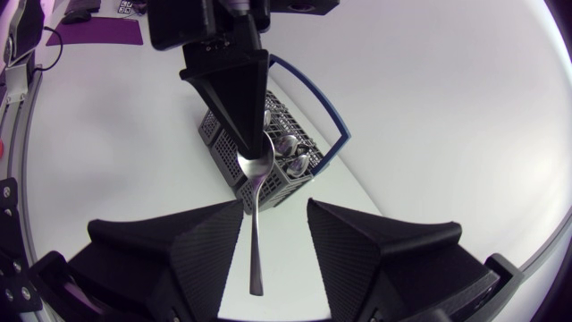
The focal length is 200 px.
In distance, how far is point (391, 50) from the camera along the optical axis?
59.3 centimetres

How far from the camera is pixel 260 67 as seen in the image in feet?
0.363

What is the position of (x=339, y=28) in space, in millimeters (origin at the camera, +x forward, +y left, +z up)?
(686, -247, 494)

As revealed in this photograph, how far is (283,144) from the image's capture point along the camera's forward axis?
0.949 ft

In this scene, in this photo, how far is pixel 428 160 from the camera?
58.0 centimetres

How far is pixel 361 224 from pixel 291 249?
1.074 feet

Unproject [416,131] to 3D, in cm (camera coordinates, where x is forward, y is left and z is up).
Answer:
(59.6, -48.7, 6.9)

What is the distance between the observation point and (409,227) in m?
0.052

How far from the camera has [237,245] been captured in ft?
0.954

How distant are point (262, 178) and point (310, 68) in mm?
754

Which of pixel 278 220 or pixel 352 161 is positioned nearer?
pixel 278 220

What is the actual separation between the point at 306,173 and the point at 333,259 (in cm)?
25.0

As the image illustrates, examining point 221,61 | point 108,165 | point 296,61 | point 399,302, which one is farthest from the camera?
point 296,61

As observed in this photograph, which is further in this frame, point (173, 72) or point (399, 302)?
point (173, 72)

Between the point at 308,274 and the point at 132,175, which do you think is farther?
the point at 308,274

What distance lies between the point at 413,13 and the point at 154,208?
3.074 feet

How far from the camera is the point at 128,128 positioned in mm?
293

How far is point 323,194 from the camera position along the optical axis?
0.535m

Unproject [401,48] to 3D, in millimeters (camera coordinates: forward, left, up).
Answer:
(567, -447, 368)

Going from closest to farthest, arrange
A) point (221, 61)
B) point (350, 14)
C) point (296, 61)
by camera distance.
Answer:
point (221, 61) → point (350, 14) → point (296, 61)

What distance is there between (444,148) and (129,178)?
0.862 m

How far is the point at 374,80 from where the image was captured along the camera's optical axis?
2.149 feet

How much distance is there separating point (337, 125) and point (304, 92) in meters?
0.575
